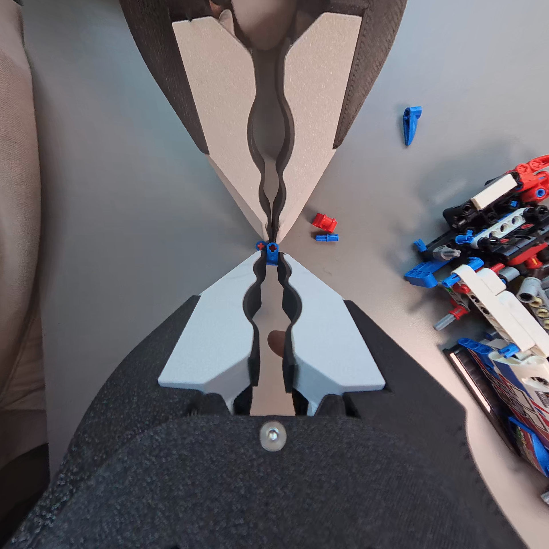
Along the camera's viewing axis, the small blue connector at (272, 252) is 14.1 centimetres out.
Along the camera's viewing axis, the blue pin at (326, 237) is 15.9 centimetres out.
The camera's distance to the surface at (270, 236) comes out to 14.3 centimetres.
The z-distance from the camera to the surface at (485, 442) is 17.8 centimetres.
